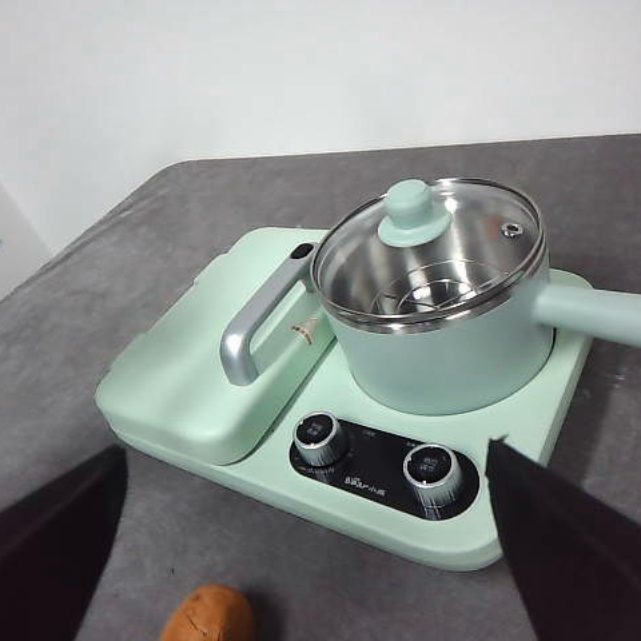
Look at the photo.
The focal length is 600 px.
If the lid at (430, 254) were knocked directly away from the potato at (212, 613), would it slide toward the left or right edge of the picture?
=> right
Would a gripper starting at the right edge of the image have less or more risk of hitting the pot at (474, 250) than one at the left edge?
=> more
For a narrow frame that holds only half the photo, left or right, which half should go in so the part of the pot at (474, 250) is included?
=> right
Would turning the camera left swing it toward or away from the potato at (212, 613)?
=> toward
